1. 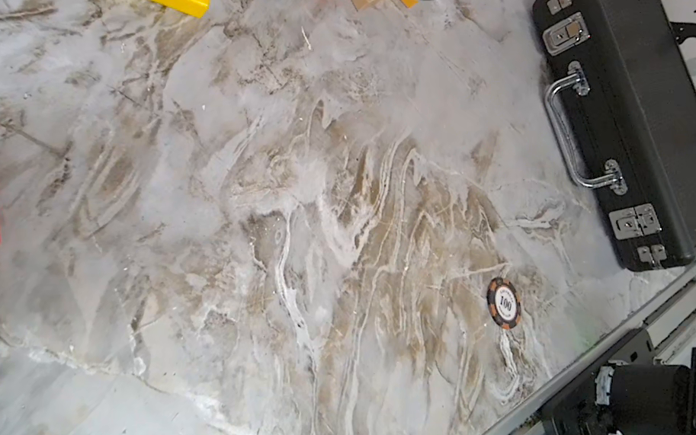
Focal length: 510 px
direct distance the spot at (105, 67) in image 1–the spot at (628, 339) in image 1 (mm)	536
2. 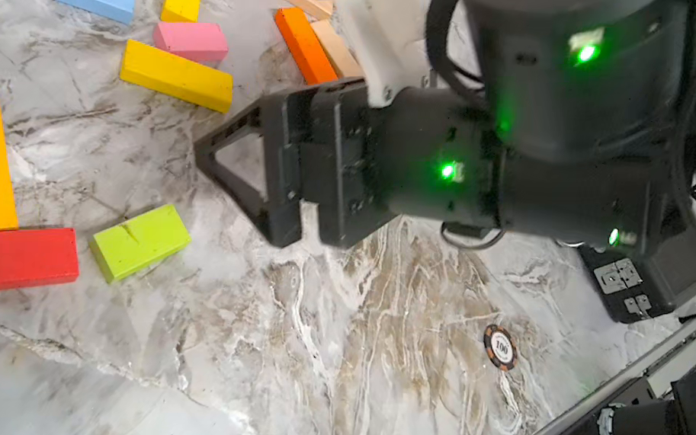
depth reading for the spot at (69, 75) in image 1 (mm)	265
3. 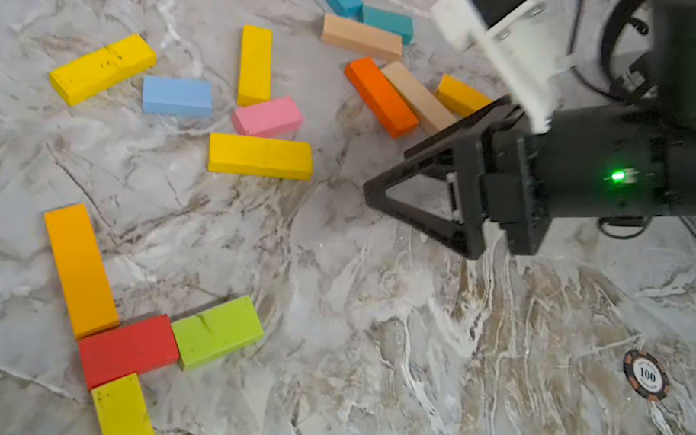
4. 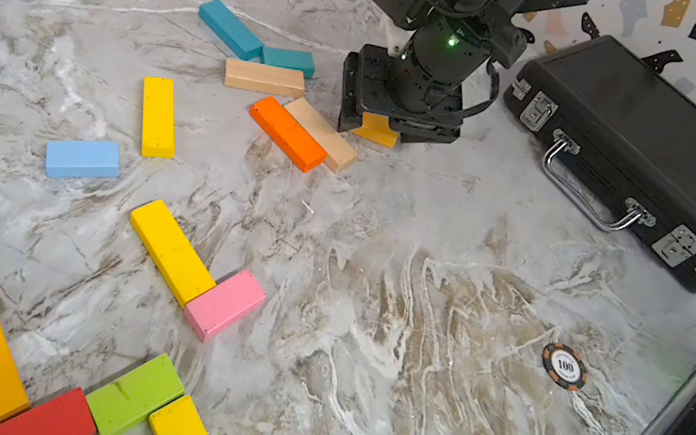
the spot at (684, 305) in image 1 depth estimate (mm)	671
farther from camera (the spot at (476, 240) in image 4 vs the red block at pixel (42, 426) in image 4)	spot at (476, 240) in image 4
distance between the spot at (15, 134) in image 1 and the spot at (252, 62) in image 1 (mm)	161
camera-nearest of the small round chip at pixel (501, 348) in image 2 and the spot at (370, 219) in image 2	spot at (370, 219) in image 2
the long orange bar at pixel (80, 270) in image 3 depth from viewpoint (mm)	335
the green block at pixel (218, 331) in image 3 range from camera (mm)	352
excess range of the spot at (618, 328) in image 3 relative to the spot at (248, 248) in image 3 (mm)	94
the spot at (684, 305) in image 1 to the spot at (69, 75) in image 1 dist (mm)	699
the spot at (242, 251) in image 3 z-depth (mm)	401
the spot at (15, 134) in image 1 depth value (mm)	242
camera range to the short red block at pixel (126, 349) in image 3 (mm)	324
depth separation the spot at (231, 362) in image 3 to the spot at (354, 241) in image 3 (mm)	82
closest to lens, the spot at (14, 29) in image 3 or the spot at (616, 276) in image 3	spot at (14, 29) in image 3
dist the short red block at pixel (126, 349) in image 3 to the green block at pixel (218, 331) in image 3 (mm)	62
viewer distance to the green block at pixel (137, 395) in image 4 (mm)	334
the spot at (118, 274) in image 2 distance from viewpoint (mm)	306
